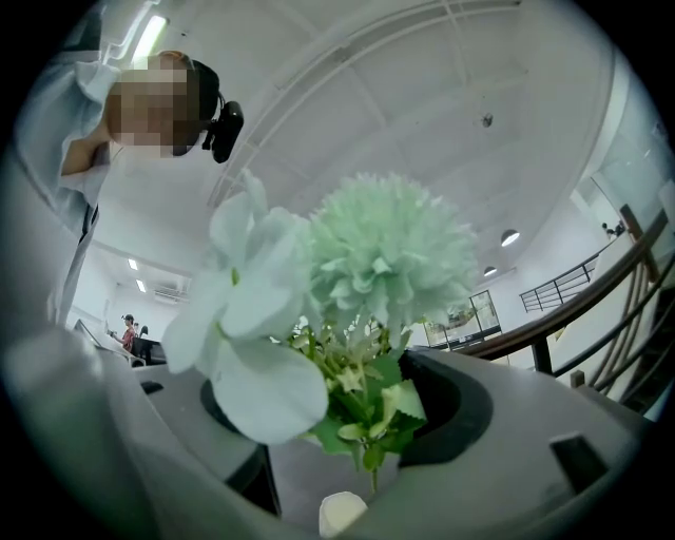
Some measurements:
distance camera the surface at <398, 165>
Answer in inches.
94.3 inches.
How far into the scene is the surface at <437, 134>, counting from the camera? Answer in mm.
1856 millimetres.
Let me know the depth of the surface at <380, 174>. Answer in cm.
255.0 centimetres.
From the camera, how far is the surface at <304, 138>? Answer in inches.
72.5 inches.
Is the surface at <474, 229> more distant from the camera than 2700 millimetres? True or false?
True.
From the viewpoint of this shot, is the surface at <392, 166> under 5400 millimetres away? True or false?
True.
